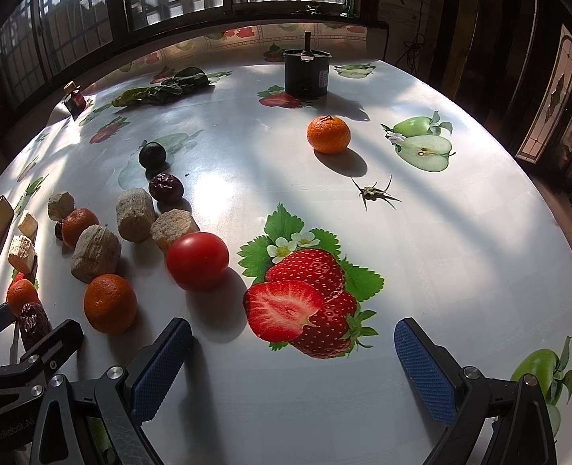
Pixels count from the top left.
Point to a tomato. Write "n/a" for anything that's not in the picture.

(198, 260)

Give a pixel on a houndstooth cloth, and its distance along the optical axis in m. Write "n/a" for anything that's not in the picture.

n/a

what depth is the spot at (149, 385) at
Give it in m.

0.062 m

